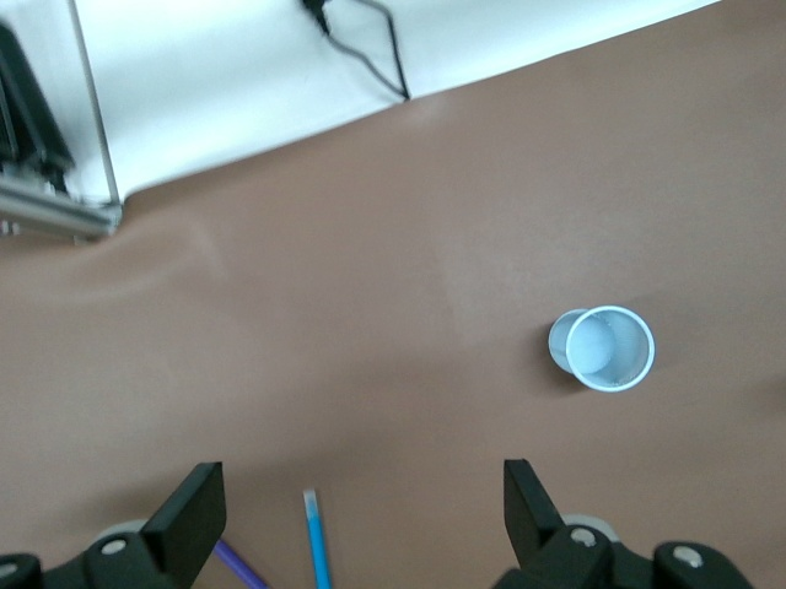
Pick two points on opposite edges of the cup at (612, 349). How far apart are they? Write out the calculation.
Real span ≈ 11.1 cm
Edge pixels: (549, 349), (653, 349)
Apparent span = 653 - 549 = 104 px
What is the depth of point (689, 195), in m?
0.581
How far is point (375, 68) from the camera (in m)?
0.639
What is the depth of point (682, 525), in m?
0.566
